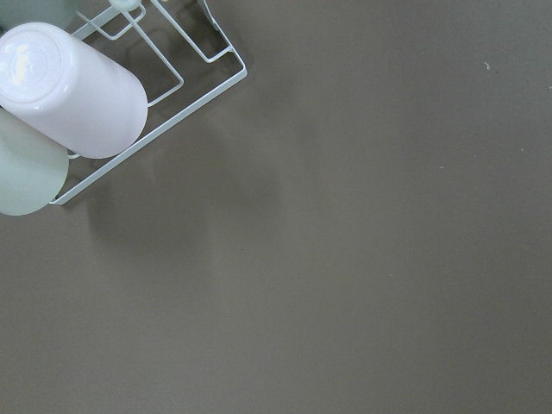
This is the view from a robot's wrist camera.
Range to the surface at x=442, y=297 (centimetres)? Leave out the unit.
36.2
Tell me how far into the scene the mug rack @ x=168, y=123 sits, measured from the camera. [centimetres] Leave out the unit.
38.5
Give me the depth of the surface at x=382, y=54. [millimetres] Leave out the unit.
382
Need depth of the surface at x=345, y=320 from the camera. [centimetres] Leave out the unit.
36.7
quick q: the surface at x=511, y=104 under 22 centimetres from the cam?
No.
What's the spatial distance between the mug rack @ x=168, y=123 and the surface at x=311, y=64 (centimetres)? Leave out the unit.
14.9
